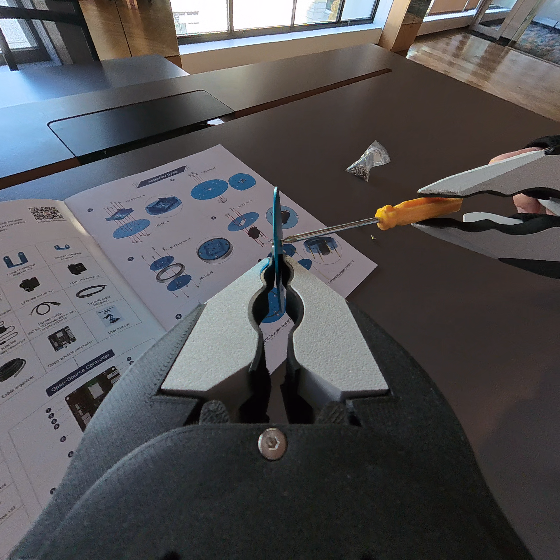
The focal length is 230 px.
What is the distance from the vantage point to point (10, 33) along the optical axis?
6.597ft

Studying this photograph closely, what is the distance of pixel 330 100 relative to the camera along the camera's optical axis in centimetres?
48.8

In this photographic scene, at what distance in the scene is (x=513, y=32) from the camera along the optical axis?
4.863 metres

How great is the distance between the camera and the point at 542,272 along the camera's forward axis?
167 millimetres

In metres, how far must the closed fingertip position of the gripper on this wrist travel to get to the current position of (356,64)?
0.768

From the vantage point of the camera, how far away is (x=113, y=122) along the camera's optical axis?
346 millimetres

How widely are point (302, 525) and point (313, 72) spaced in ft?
2.457

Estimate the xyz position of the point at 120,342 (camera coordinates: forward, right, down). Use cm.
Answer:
(17.8, -12.1, 4.8)

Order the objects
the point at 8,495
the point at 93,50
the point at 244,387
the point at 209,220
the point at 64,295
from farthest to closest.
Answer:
1. the point at 93,50
2. the point at 209,220
3. the point at 64,295
4. the point at 8,495
5. the point at 244,387

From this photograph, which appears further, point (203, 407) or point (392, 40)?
point (392, 40)

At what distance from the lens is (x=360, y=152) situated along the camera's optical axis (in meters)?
0.395

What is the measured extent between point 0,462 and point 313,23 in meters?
5.839

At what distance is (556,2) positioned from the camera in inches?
169.58

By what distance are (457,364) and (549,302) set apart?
6.52 inches

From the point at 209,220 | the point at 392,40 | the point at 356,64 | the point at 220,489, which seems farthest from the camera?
the point at 392,40

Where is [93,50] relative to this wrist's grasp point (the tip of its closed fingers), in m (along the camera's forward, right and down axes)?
(1.181, -1.056, -1.291)

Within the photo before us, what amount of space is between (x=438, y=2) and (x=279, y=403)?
7.962m

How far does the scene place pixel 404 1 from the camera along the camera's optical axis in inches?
171.13

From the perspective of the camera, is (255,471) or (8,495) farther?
(8,495)

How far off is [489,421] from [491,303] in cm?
12.9

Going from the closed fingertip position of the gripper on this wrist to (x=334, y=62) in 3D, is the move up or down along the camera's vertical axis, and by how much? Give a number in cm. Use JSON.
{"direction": "up", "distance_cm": 55.6}

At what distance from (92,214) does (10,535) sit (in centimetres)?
24.6

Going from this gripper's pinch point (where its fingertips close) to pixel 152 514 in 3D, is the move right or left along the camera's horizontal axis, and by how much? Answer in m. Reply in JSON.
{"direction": "left", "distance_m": 0.022}

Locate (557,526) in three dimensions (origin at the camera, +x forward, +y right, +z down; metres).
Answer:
(0.163, 0.193, 0.171)

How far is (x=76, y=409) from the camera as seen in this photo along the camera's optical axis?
0.489 ft

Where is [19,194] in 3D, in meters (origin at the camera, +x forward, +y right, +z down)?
(0.252, -0.280, -0.092)

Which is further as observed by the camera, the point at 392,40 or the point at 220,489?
the point at 392,40
